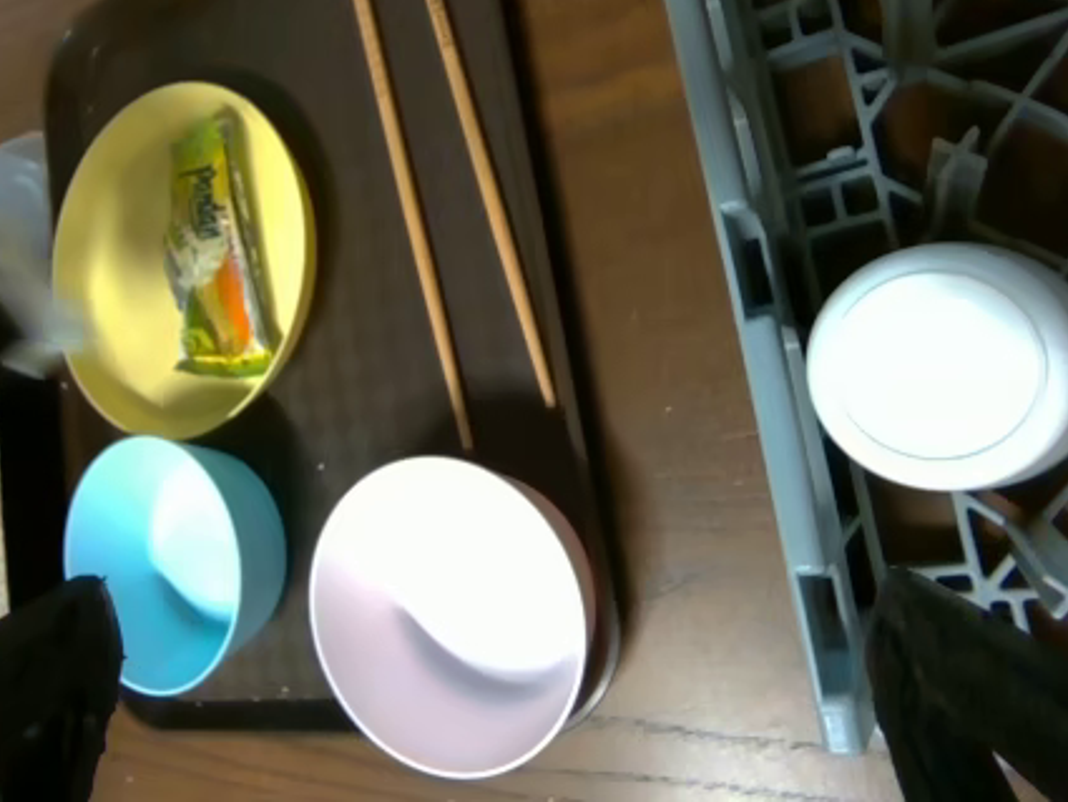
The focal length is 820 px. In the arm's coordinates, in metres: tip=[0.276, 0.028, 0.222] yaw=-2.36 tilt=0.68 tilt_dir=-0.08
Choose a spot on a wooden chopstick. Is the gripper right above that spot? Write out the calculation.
Wooden chopstick: at (539, 363)
Going straight down, the gripper lands at: (773, 482)
Gap right in the image ≈ -0.091 m
Gap up in the image ≈ 0.044 m
Image right, in the arm's axes = (cos(yaw), sin(yaw)) = (cos(-2.36), sin(-2.36)) = (-0.710, -0.704)
Image up, in the arm's axes = (-sin(yaw), cos(yaw)) = (0.704, -0.710)
Move = gap right * image right + gap up * image up = -0.091 * (-0.710, -0.704) + 0.044 * (0.704, -0.710) = (0.096, 0.033) m
New position = tip + move = (0.276, 0.028) + (0.096, 0.033) = (0.372, 0.061) m
Distance to move = sqrt(0.096^2 + 0.033^2) = 0.102 m
Lined up (within 0.02 m)? 0.102 >= 0.02, so no
